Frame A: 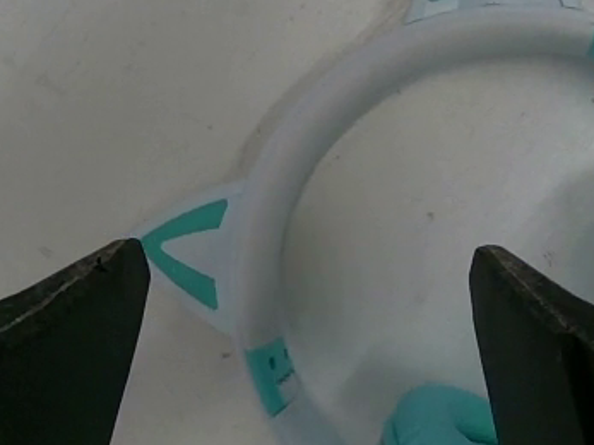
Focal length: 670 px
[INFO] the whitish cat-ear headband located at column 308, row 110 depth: 0.241 m.
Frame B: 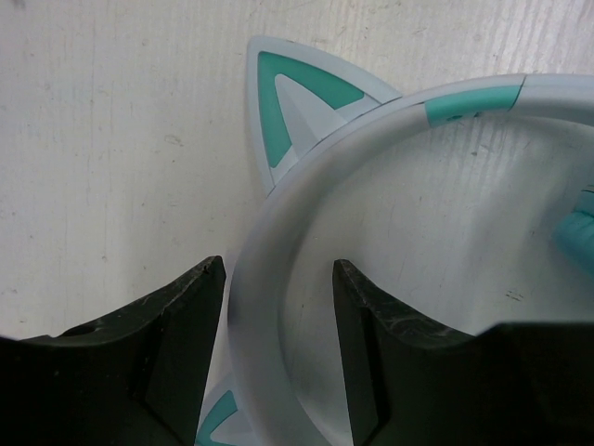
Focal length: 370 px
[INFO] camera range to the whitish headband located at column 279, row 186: 0.119 m.
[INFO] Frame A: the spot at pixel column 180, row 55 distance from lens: 0.246 m.
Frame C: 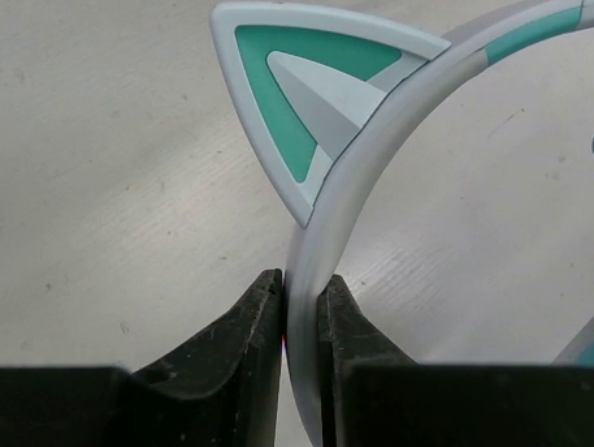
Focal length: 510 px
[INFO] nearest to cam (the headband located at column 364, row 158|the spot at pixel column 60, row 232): The headband located at column 364, row 158.
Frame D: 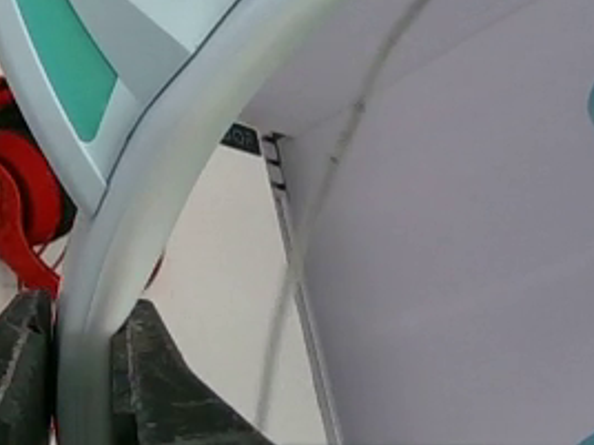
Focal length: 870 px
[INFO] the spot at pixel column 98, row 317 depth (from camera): 0.121 m.
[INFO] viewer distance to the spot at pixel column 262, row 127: 0.978 m.
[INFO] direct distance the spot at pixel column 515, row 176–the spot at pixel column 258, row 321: 0.269 m.
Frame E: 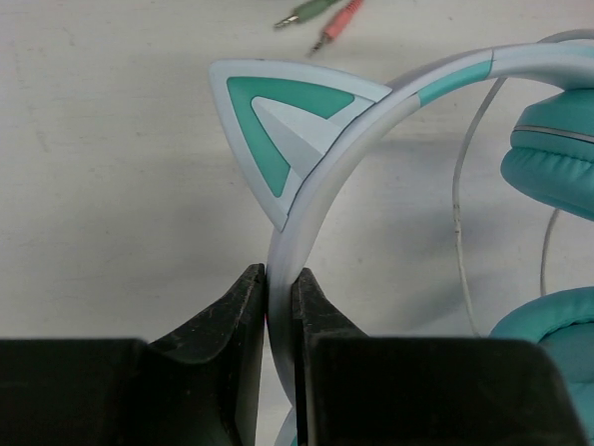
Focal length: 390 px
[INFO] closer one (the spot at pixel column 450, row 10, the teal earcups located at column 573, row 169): The teal earcups located at column 573, row 169.
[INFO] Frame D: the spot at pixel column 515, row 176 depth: 0.845 m.
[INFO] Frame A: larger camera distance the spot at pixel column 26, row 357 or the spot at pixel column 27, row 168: The spot at pixel column 27, row 168.
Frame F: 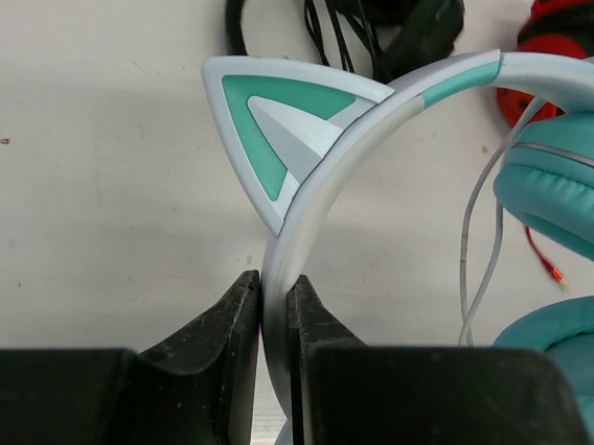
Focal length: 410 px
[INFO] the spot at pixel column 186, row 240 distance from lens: 0.311 m.
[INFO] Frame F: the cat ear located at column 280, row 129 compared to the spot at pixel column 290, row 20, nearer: The cat ear located at column 280, row 129.
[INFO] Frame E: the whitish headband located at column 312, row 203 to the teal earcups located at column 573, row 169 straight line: 0.085 m.
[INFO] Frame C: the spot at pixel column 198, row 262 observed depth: 0.301 m.
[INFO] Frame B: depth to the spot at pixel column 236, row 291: 0.145 m.
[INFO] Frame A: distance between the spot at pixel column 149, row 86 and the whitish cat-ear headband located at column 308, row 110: 0.061 m.
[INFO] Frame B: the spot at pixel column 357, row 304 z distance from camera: 0.096 m.
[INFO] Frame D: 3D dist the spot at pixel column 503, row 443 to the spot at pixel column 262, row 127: 0.405 m.
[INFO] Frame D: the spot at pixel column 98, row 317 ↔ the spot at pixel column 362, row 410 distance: 0.802 m.
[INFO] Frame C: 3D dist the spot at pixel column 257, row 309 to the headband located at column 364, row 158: 0.042 m.
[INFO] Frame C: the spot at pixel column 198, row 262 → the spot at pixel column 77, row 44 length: 0.144 m.
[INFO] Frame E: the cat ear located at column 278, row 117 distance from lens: 0.116 m.
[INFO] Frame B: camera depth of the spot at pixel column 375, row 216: 0.144 m.
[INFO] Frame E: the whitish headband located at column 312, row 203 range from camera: 0.120 m.
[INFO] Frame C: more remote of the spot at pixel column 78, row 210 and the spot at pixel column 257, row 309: The spot at pixel column 78, row 210.
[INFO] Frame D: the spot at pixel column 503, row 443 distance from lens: 0.811 m.
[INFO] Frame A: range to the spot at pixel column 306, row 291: 0.253 m.
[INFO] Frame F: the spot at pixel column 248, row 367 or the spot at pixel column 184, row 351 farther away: The spot at pixel column 248, row 367.
